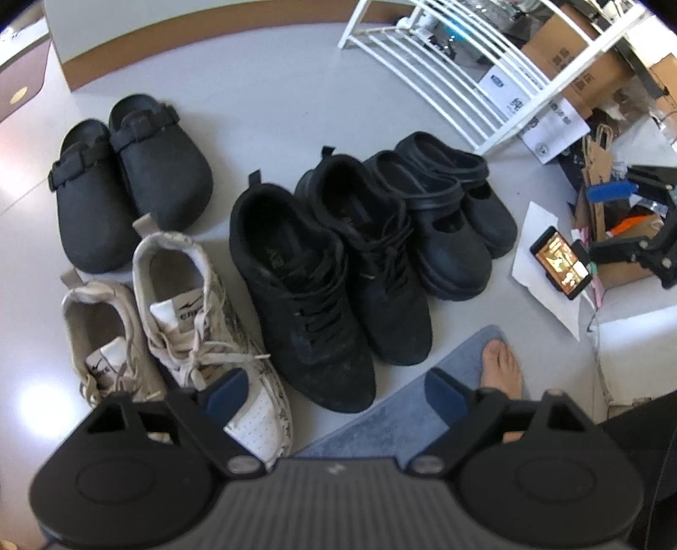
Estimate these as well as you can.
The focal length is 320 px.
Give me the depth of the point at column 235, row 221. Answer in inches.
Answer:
12.5 inches.
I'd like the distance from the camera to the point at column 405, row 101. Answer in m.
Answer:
0.571 meters.
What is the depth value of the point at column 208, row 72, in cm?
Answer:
45.4 centimeters.
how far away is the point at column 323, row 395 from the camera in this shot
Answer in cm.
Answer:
34.6 centimeters.
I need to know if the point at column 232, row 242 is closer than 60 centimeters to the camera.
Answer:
Yes.
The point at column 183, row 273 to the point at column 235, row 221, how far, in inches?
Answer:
3.6 inches.
